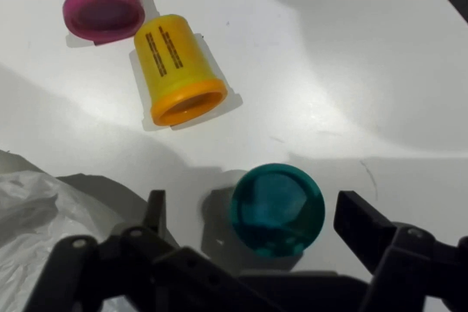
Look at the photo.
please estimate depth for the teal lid 17.7 cm or so.
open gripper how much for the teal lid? Somewhere near 5.2 cm.
